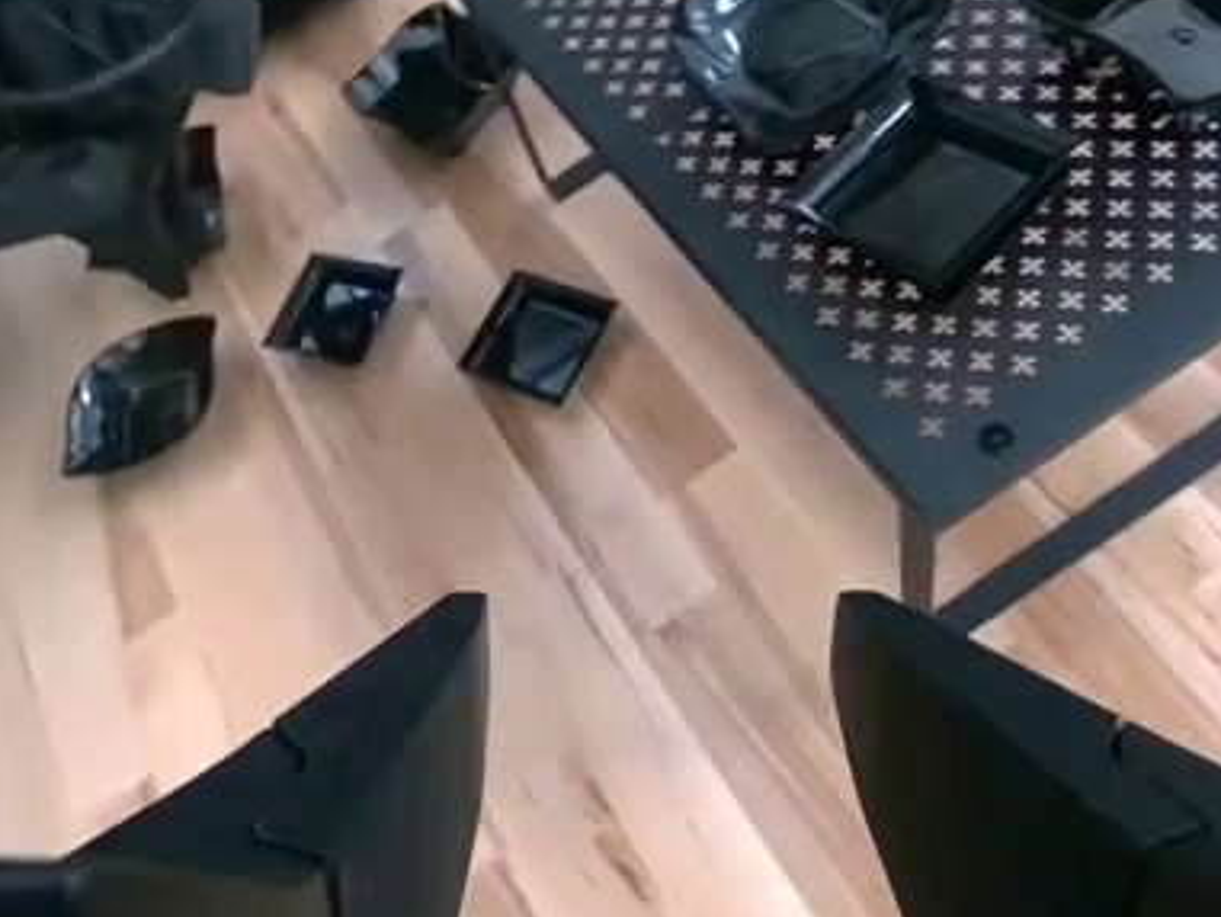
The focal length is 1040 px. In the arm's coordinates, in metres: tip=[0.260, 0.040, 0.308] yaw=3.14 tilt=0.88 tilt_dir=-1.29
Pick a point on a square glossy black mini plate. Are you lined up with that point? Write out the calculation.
Square glossy black mini plate: pixel (930, 181)
Going straight down, the gripper lands at: (888, 885)
Offset right in the image ≈ 0.048 m
Offset up in the image ≈ 0.186 m
Image right, in the arm's axes = (cos(yaw), sin(yaw)) = (cos(3.14), sin(3.14)) = (-1.000, 0.002)
Image up, in the arm's axes = (-sin(yaw), cos(yaw)) = (-0.002, -1.000)
Move = offset right × image right + offset up × image up = 0.048 × (-1.000, 0.002) + 0.186 × (-0.002, -1.000) = (-0.048, -0.186) m
Goal = tip + move = (0.260, 0.040) + (-0.048, -0.186) = (0.212, -0.146) m
Distance to move = √((-0.048)² + (-0.186)²) = 0.192 m
Lined up (within 0.02 m)? 0.192 ≥ 0.02, so no
